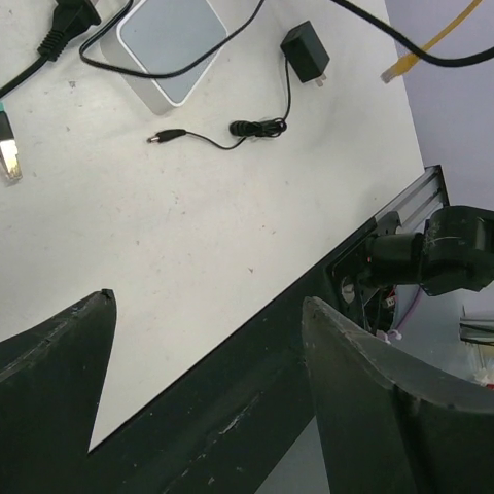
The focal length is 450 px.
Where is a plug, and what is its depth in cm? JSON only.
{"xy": [307, 57], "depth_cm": 45.6}
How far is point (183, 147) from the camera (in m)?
0.357
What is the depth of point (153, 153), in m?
0.337
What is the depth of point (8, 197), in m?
0.259
